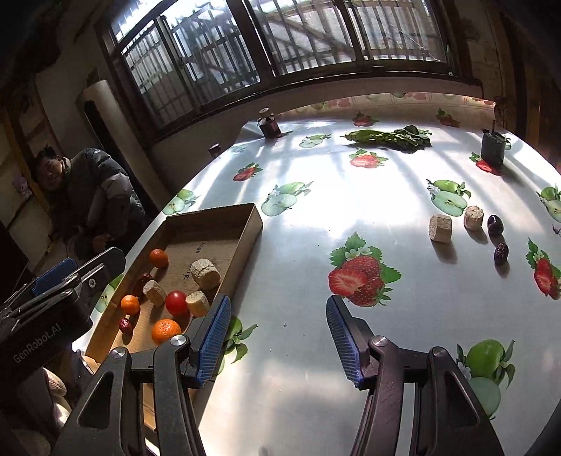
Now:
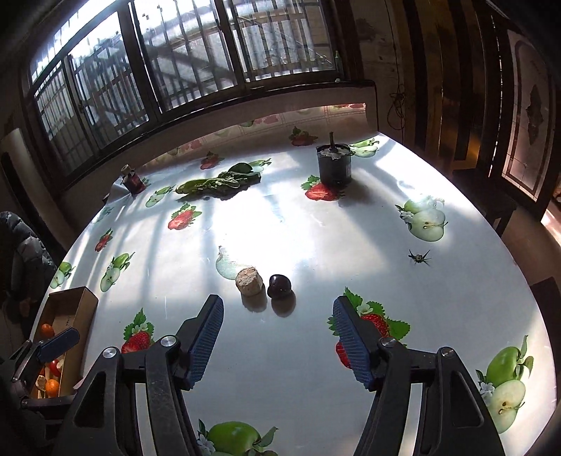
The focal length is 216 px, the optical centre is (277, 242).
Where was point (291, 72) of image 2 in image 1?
[407, 57]
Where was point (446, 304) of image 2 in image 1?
out of view
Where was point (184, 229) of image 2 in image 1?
[375, 168]
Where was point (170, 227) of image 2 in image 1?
[355, 165]
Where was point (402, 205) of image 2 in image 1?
[540, 193]
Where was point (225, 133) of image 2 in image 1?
[377, 98]
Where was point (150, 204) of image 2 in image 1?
[306, 146]
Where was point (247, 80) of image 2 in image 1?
[365, 57]
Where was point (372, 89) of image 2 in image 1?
[480, 89]
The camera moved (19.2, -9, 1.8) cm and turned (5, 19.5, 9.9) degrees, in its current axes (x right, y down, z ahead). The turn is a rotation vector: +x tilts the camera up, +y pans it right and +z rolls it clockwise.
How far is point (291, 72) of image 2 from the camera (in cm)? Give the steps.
Match in image 1: (407, 57)
Lens distortion: too large to triangulate
Depth ≈ 98.5 cm
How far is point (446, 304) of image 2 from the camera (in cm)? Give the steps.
Match in image 1: out of view, so can't triangulate
Depth ≈ 16.6 cm
